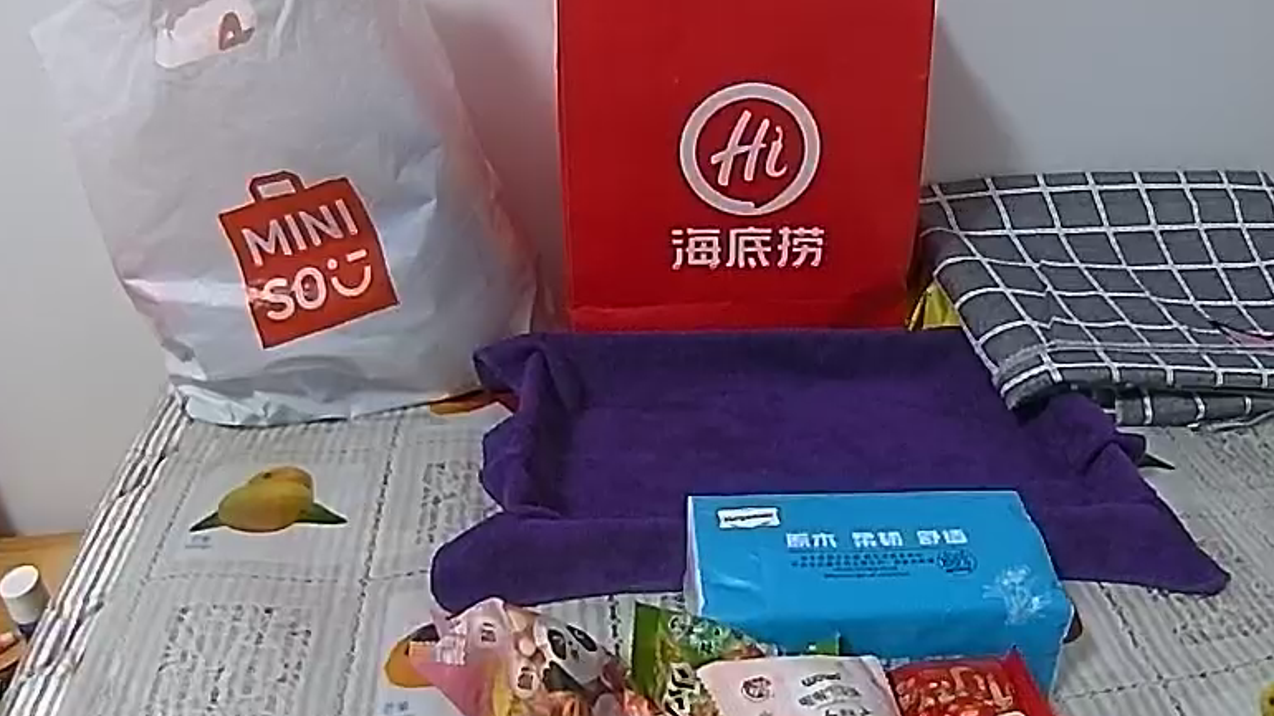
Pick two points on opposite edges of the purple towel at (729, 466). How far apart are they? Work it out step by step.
Real size ≈ 35.0 cm
Edge pixels: (483, 472), (1131, 458)
Apparent size = √((1131 − 483)² + (472 − 458)²) = 648 px
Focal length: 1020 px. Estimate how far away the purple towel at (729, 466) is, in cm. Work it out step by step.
Distance = focal length × real size ÷ apparent size = 1020 × 35.0 ÷ 648 = 55.1 cm
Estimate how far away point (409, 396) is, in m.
0.615
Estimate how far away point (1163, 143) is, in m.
0.755
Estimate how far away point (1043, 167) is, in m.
0.750
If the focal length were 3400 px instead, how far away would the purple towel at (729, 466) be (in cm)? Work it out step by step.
Distance = focal length × real size ÷ apparent size = 3400 × 35.0 ÷ 648 = 183.6 cm
